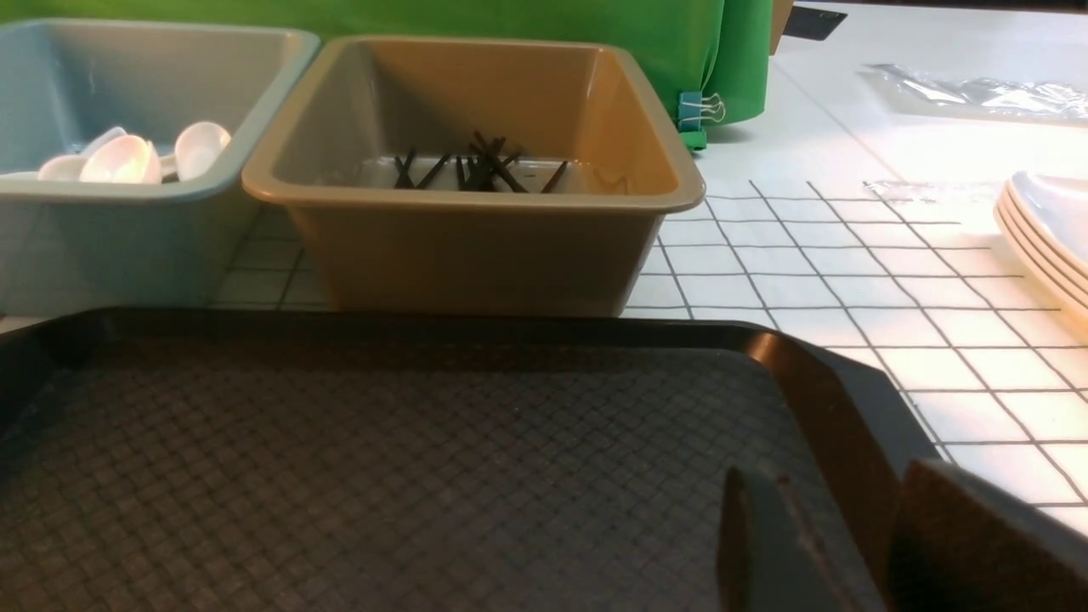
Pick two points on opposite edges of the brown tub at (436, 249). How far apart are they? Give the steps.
Physical size ≈ 23.1 cm
Edge pixels: (245, 169), (703, 184)
Apparent size = √((703 − 245)² + (184 − 169)²) = 458 px
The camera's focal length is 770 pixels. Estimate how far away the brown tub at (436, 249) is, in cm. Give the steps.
Depth = focal length × physical size ÷ apparent size = 770 × 23.1 ÷ 458 = 38.8 cm
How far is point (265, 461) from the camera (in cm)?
33.9
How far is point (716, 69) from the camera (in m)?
0.68
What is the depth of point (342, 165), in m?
0.53
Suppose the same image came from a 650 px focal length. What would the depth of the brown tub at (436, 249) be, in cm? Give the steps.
Depth = focal length × physical size ÷ apparent size = 650 × 23.1 ÷ 458 = 32.8 cm
